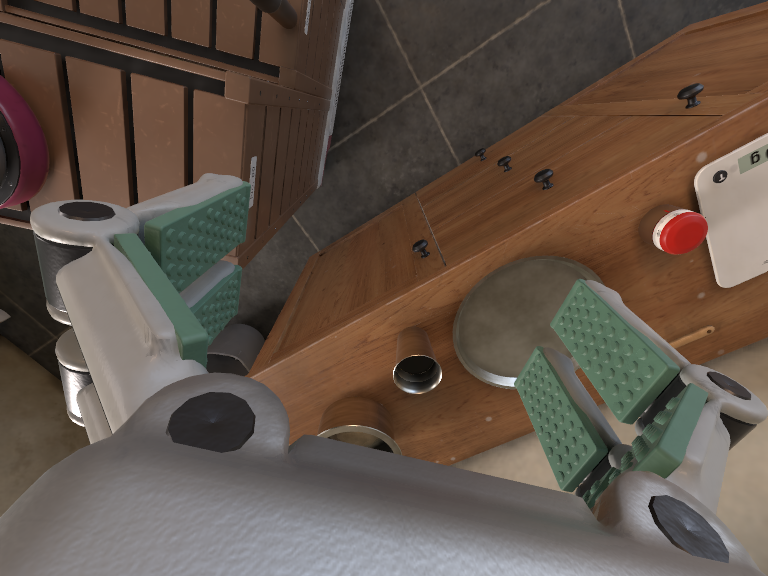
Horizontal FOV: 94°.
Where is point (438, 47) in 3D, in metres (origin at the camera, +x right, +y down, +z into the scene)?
(0.172, -0.757, 1.121)

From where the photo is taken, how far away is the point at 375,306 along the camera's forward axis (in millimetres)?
628

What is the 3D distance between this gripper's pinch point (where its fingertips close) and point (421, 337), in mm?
475

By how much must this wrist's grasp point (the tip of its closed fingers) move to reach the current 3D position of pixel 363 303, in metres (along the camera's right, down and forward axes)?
(-0.047, 0.029, 0.593)

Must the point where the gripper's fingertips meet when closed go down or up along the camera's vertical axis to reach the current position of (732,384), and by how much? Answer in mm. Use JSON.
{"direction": "down", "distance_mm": 19}

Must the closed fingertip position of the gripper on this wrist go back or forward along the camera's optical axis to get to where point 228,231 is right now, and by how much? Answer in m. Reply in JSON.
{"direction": "back", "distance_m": 0.023}

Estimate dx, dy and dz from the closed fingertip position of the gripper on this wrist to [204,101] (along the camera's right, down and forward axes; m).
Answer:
(-0.220, -0.226, 0.297)

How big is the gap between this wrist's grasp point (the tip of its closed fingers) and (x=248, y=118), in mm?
413

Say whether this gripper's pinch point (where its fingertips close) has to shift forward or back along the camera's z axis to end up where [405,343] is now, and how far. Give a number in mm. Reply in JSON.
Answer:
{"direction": "forward", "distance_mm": 452}

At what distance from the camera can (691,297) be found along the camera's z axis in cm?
60.6

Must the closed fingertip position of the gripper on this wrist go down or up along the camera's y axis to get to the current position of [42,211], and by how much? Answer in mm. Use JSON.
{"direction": "up", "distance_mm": 16}

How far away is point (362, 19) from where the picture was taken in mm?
1090

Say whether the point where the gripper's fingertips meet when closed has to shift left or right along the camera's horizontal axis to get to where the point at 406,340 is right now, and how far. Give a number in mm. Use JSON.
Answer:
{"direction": "right", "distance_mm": 32}

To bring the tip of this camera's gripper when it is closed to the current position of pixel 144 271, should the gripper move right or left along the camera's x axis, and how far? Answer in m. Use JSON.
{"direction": "left", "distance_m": 0.044}

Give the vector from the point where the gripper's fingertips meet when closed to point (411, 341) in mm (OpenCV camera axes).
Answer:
(39, 84, 450)

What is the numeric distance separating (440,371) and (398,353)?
0.07 metres

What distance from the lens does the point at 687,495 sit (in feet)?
0.16

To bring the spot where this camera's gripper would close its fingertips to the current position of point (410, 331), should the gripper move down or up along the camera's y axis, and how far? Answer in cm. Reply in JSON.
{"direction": "down", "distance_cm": 7.2}

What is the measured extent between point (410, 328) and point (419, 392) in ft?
0.36

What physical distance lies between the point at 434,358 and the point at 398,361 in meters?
0.06
